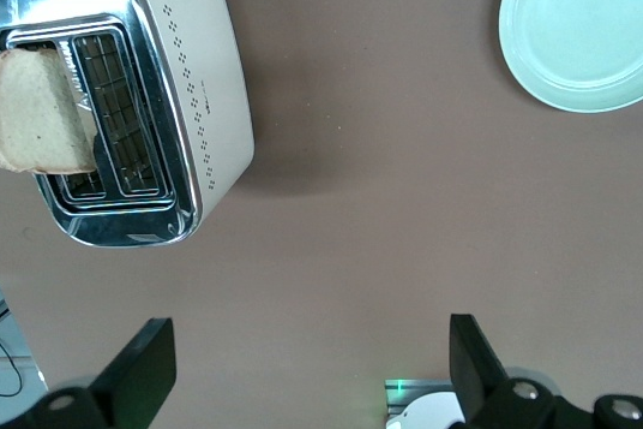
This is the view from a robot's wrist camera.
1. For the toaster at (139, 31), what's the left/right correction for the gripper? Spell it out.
fifteen centimetres to the left
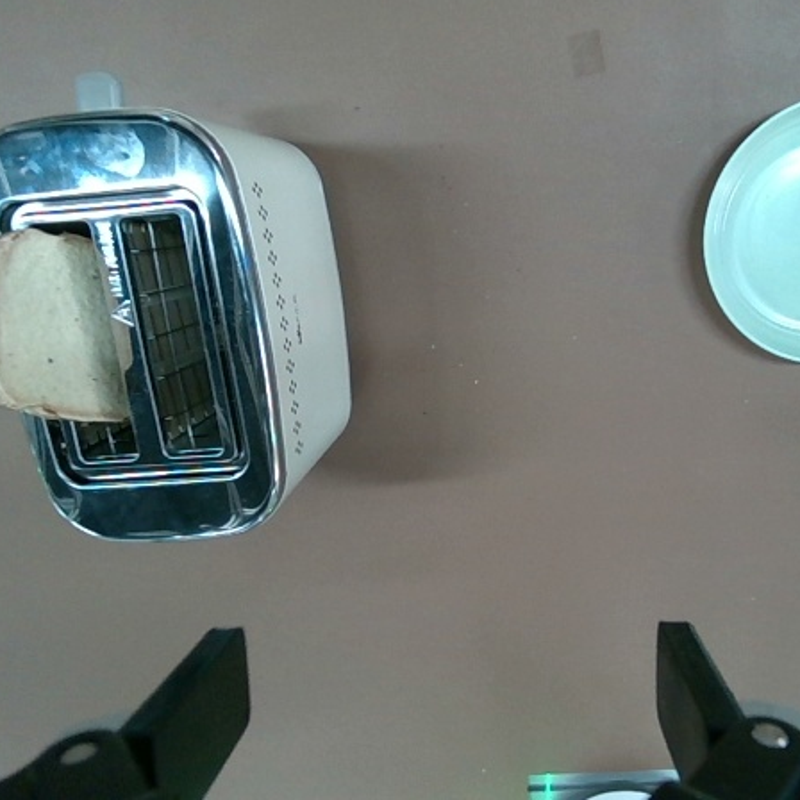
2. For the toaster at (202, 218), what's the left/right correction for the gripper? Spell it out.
fifteen centimetres to the left
